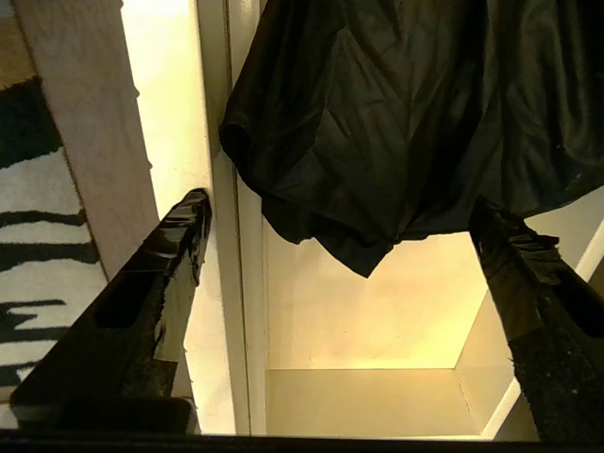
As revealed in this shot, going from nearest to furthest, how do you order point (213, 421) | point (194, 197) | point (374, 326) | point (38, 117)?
point (194, 197), point (213, 421), point (374, 326), point (38, 117)

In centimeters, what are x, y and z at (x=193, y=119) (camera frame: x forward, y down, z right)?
(12.4, -3.3, -3.3)

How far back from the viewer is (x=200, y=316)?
0.163 m

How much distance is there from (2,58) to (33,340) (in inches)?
19.46

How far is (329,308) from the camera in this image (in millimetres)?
337

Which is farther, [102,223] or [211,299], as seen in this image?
[102,223]

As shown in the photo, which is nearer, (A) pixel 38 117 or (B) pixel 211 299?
(B) pixel 211 299

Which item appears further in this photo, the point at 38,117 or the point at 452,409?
the point at 38,117

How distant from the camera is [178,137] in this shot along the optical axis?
126 mm

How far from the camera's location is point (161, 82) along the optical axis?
116mm

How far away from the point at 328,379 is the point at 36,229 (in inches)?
19.09

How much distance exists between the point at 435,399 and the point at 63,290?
59.4cm

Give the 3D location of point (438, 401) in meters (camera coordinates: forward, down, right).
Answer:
(0.371, 0.162, 0.126)

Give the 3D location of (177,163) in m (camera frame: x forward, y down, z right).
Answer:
(0.130, -0.020, -0.040)

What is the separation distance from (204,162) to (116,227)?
531 millimetres

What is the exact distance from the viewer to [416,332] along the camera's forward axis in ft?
1.187

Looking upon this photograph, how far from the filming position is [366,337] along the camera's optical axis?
36.2 cm

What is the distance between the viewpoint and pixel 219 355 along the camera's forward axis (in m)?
0.175

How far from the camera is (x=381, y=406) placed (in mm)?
365

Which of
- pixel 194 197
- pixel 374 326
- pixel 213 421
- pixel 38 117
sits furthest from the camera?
pixel 38 117

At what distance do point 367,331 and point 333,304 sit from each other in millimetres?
48

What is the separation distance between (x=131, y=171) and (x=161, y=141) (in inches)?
18.60

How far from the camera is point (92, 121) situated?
510 mm
